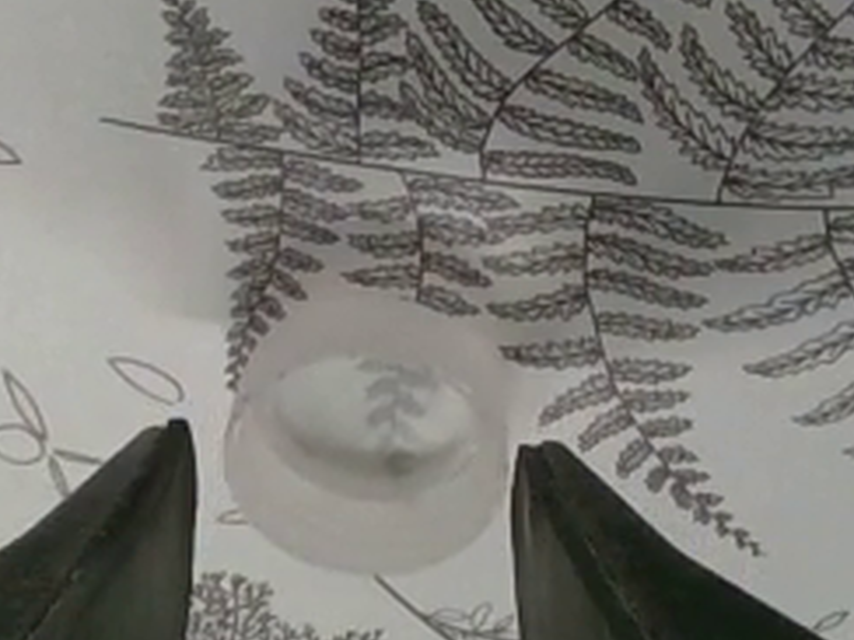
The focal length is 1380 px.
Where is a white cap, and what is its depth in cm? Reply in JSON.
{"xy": [362, 403], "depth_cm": 16.6}
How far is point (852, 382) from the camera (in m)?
0.158
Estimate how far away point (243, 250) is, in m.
0.155
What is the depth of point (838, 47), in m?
0.136
